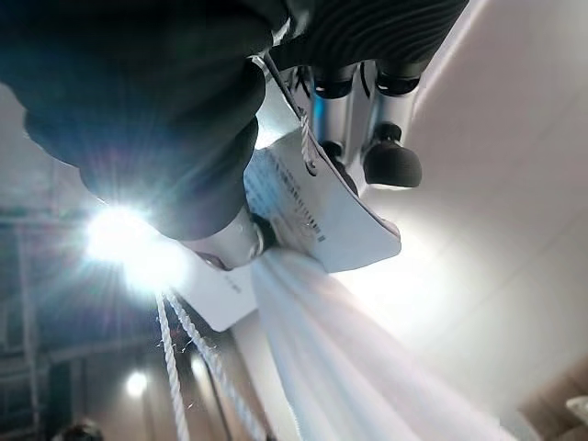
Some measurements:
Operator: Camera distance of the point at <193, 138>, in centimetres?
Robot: Around 7 centimetres
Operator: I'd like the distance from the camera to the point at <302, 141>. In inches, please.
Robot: Around 5 inches
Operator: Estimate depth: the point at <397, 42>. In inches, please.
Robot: Around 3 inches
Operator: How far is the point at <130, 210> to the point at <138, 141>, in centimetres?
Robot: Around 3 centimetres
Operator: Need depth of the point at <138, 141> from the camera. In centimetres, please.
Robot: Around 7 centimetres
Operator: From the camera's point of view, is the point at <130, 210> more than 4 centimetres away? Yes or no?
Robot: Yes
